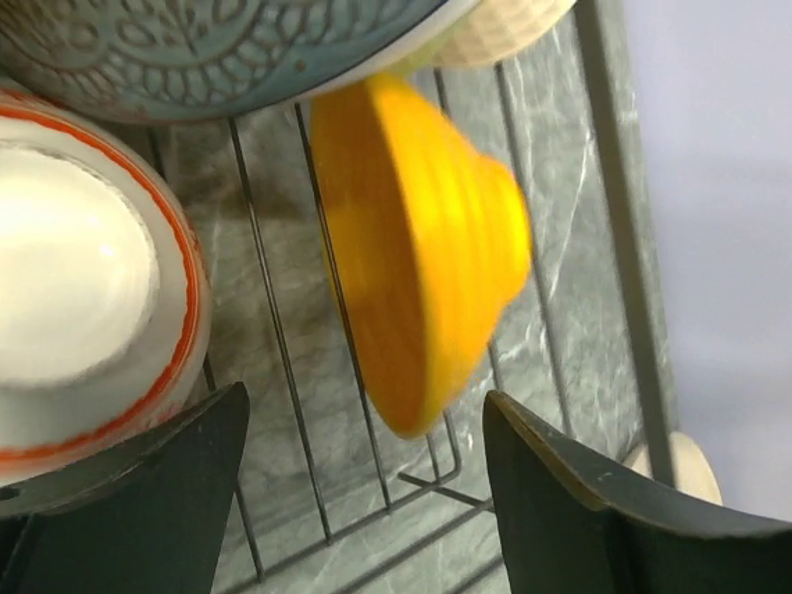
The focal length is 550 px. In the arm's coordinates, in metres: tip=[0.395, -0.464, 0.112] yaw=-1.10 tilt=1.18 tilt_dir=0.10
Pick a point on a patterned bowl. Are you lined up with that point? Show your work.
Patterned bowl: at (127, 61)
Where the gripper would land, going straight down: (229, 405)
Error right in the image ~ -0.068 m
Error up in the image ~ 0.072 m
Image right, in the arm's axes = (cos(yaw), sin(yaw)) = (cos(-1.10), sin(-1.10)) = (0.454, -0.891)
Image up, in the arm's axes = (-sin(yaw), cos(yaw)) = (0.891, 0.454)
Move = error right * image right + error up * image up = -0.068 * (0.454, -0.891) + 0.072 * (0.891, 0.454) = (0.033, 0.093) m
Target = tip + move = (0.395, -0.464) + (0.033, 0.093) = (0.428, -0.371) m
Distance to move = sqrt(0.033**2 + 0.093**2) = 0.099 m
Lined up (within 0.02 m)? 0.099 >= 0.02, so no
